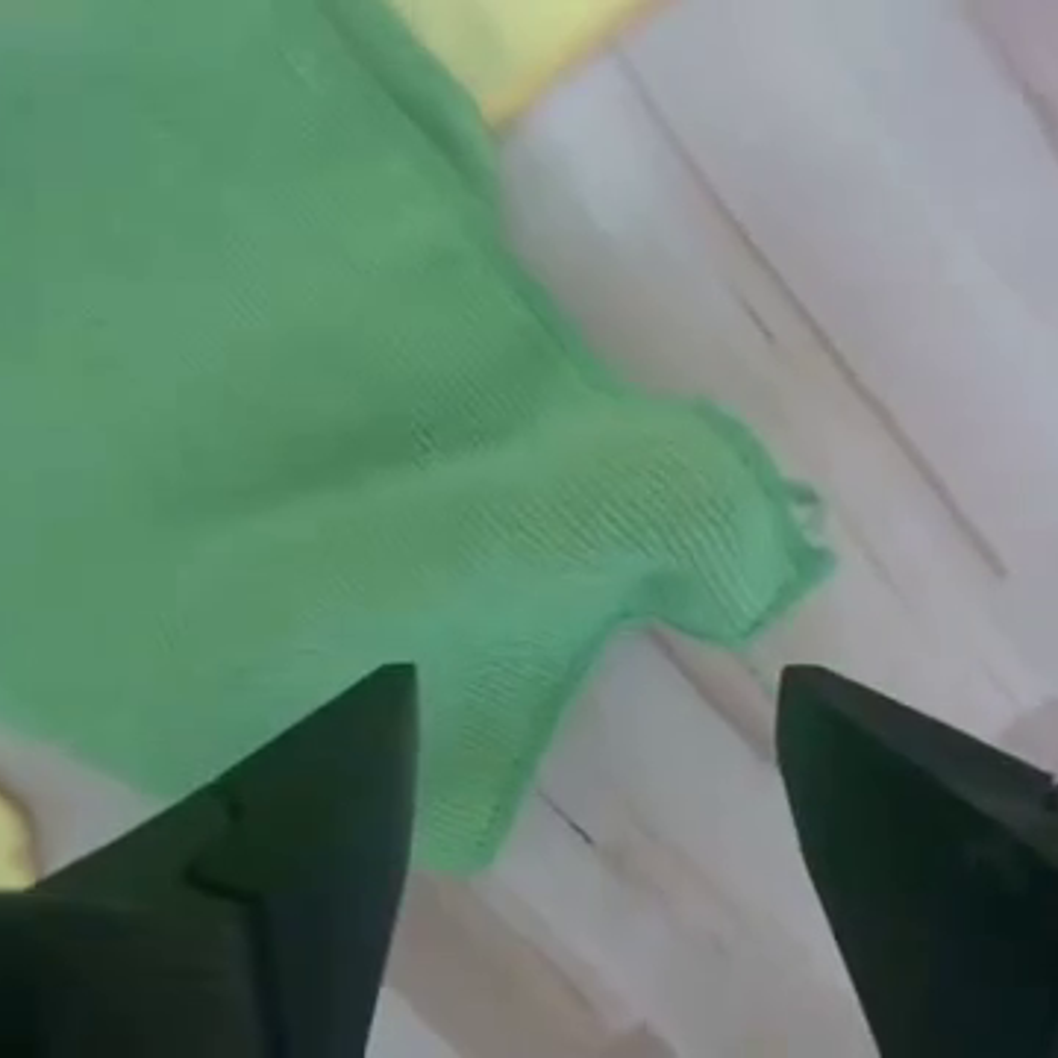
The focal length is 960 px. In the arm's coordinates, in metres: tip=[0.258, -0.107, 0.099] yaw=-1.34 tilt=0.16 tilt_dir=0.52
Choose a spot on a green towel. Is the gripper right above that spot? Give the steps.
Green towel: at (216, 383)
Spot straight below the gripper: (579, 528)
Gap right in the image ≈ -0.079 m
Gap up in the image ≈ 0.030 m
Image right, in the arm's axes = (cos(yaw), sin(yaw)) = (cos(-1.34), sin(-1.34)) = (0.229, -0.973)
Image up, in the arm's axes = (-sin(yaw), cos(yaw)) = (0.973, 0.229)
Move = gap right × image right + gap up × image up = -0.079 × (0.229, -0.973) + 0.030 × (0.973, 0.229) = (0.011, 0.084) m
Goal = tip + move = (0.258, -0.107) + (0.011, 0.084) = (0.269, -0.023) m
Distance to move = √(0.011² + 0.084²) = 0.085 m
Lined up (within 0.02 m)? 0.085 ≥ 0.02, so no
